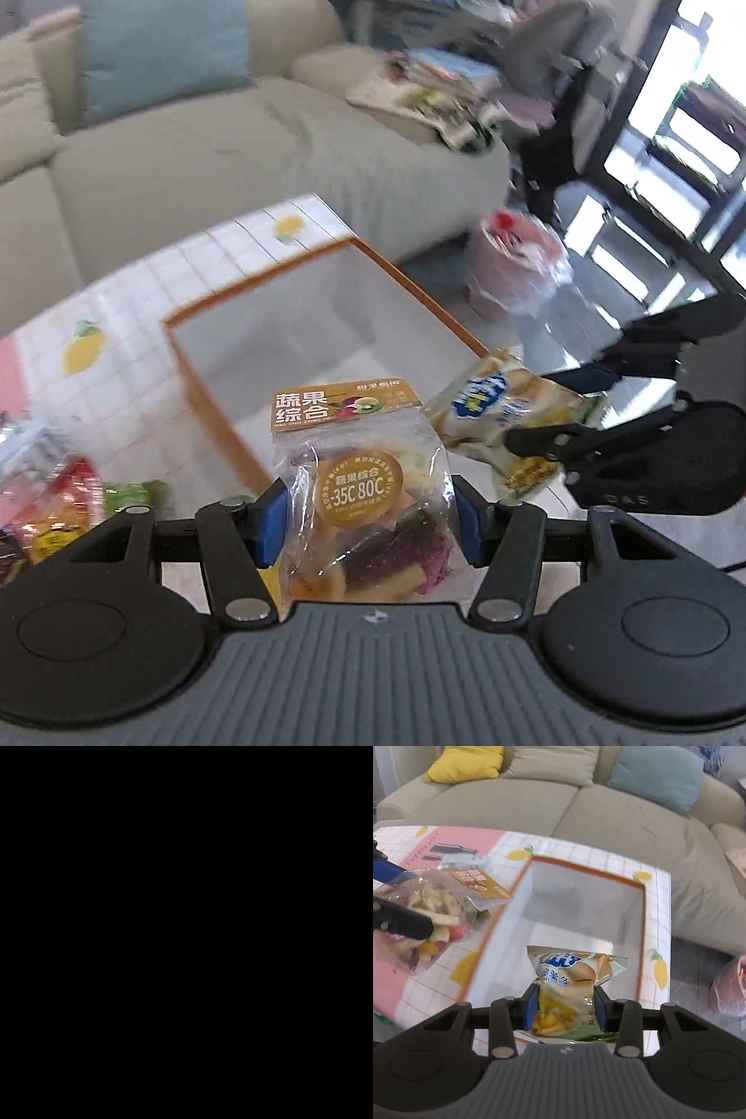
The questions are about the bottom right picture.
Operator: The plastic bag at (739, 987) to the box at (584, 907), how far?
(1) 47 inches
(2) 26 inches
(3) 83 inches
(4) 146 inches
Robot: 2
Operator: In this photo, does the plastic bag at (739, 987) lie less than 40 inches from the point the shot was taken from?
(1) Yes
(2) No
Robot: 1
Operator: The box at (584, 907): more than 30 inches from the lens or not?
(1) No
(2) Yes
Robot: 1
